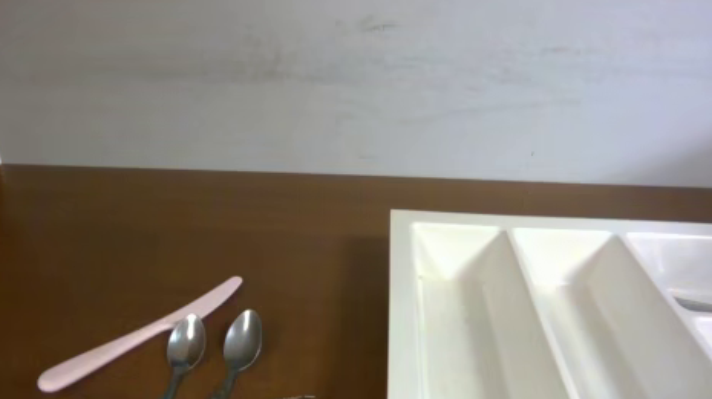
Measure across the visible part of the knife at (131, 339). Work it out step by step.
Actual size ≈ 16.7 cm
Edges: (38, 387), (238, 286)
Apparent size = √((238 - 38)² + (387 - 286)²) = 224 px
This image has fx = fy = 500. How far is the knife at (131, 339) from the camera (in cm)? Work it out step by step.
Depth = focal length × actual size / apparent size = 500 × 16.7 / 224 = 37.3 cm
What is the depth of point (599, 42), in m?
0.49
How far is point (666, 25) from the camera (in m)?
0.47
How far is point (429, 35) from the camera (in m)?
0.52
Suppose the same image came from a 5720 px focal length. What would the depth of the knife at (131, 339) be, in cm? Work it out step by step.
Depth = focal length × actual size / apparent size = 5720 × 16.7 / 224 = 426.4 cm
